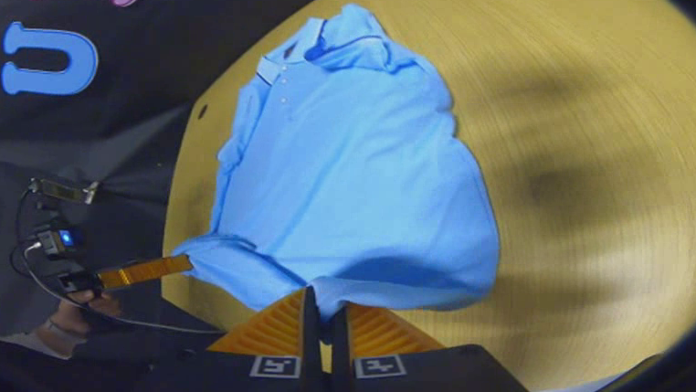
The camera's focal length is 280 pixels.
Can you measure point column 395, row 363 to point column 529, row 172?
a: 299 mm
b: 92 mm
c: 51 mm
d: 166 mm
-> d: 166 mm
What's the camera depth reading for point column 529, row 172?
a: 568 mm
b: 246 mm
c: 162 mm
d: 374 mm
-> c: 162 mm
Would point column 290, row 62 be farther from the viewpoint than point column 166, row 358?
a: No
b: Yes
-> b: Yes
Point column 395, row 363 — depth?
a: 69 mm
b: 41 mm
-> a: 69 mm
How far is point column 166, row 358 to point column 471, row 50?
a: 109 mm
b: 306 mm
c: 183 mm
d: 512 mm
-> b: 306 mm
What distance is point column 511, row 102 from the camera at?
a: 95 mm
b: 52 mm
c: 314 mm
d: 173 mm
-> d: 173 mm
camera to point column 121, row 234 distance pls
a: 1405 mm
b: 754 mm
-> b: 754 mm
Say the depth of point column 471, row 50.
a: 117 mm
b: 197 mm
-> b: 197 mm
